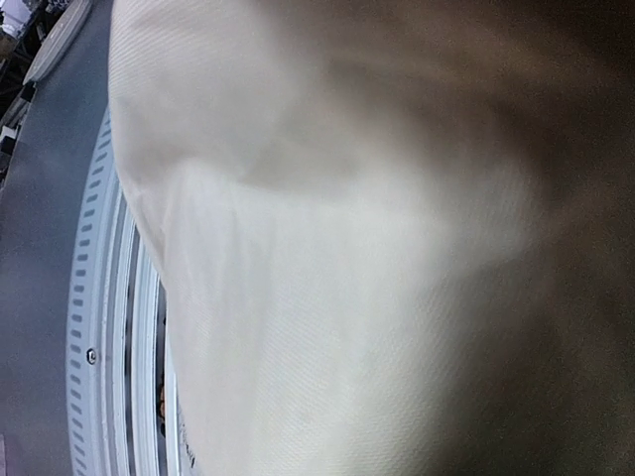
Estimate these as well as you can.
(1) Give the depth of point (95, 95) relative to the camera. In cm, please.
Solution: 26.2 centimeters.
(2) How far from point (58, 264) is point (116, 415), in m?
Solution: 0.137 meters.
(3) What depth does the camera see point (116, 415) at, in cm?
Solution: 15.8 centimeters.
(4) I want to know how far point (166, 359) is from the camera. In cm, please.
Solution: 14.7 centimeters.
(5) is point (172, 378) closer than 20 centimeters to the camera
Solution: Yes.
